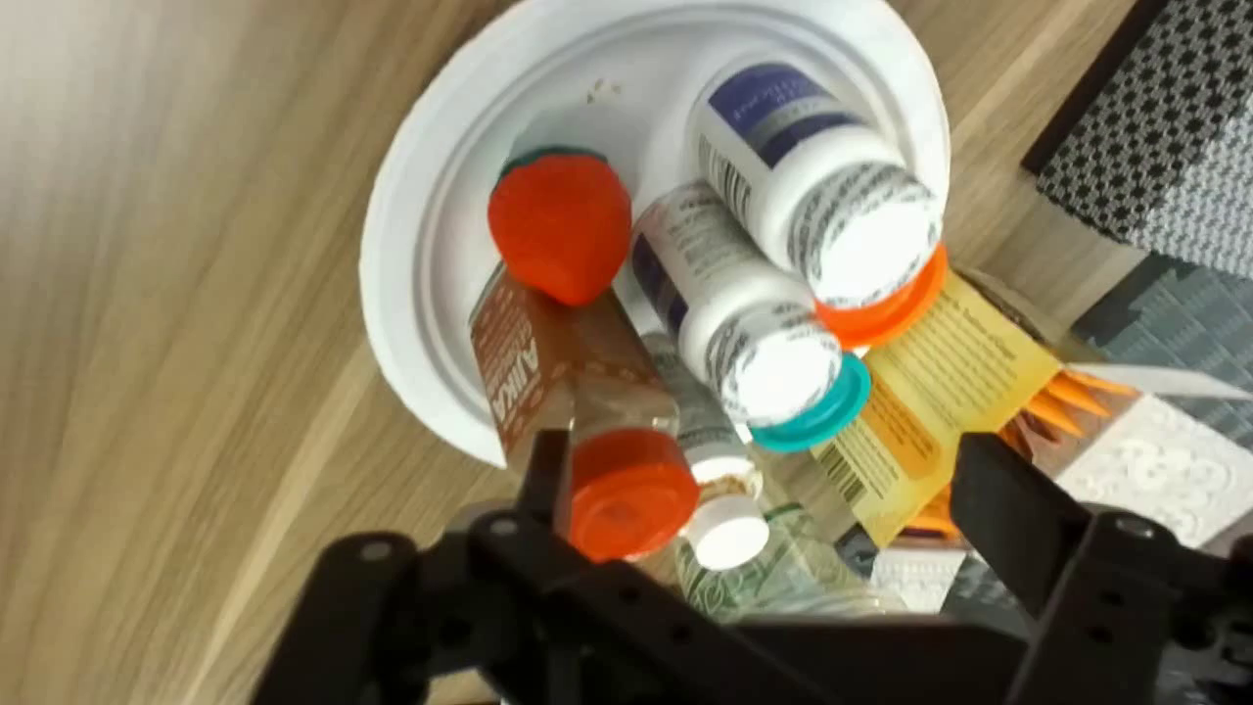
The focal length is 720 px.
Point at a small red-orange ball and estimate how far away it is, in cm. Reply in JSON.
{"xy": [560, 220], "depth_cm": 20.9}
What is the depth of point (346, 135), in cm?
21.4
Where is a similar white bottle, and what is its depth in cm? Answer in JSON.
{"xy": [724, 285], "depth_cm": 21.6}
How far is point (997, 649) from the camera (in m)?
0.091
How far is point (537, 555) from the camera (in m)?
0.108
